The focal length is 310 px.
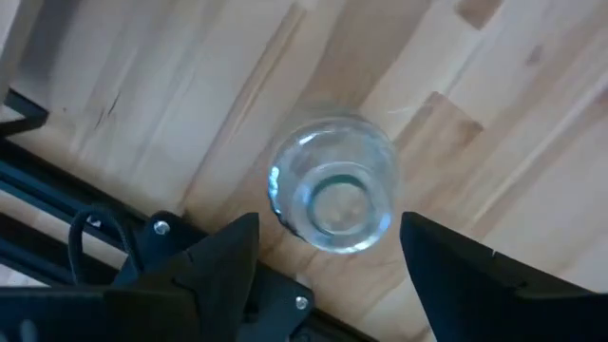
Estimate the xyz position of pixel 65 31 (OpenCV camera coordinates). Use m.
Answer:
(-0.141, -0.083, 0.178)

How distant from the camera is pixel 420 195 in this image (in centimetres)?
21.6

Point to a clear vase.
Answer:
(332, 185)

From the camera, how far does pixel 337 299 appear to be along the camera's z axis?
24.5 centimetres

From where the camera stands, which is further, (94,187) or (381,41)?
(94,187)

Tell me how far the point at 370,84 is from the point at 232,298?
0.507ft

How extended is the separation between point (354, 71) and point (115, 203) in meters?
0.18

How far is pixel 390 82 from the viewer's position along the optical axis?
191 millimetres

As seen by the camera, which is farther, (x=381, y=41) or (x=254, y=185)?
(x=254, y=185)

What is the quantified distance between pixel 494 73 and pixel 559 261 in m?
0.16

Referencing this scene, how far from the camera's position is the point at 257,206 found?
217 millimetres

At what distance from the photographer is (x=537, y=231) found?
0.746 feet

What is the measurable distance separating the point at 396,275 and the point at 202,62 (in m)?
0.20

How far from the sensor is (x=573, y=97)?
0.640ft

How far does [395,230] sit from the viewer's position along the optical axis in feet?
0.74

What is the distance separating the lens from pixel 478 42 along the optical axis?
18.4 cm

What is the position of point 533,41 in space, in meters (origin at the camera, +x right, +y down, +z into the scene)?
(0.137, -0.080, 0.184)
